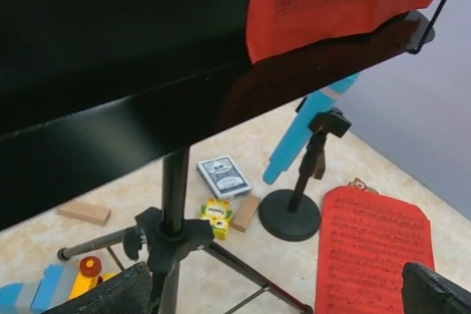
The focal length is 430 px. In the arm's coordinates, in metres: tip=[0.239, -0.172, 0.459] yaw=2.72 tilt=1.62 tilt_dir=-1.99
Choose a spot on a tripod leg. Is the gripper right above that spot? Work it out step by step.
Tripod leg: pixel (217, 252)
Where the gripper would land: below the picture
Gap right in the picture ≈ -0.020 m
Gap up in the picture ≈ 0.173 m
Picture right, in the arm's axes = (cos(yaw), sin(yaw)) = (cos(2.72), sin(2.72)) = (-0.912, 0.409)
Picture up, in the arm's axes = (-sin(yaw), cos(yaw)) = (-0.409, -0.912)
Move = gap right × picture right + gap up × picture up = -0.020 × (-0.912, 0.409) + 0.173 × (-0.409, -0.912) = (-0.053, -0.166) m
Target = tip + move = (0.239, -0.172) + (-0.053, -0.166) = (0.186, -0.338) m
Distance to move = √((-0.053)² + (-0.166)²) = 0.174 m
Lined up (within 0.02 m)? 0.174 ≥ 0.02, so no
